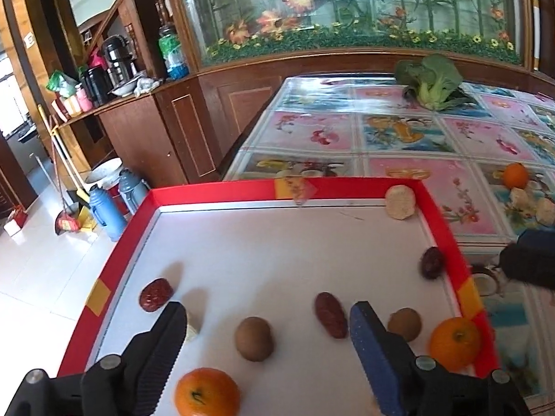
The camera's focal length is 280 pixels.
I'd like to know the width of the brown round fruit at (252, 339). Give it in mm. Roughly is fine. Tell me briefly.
Roughly 22 mm.
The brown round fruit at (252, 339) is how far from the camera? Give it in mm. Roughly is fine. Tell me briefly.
149 mm from the camera.
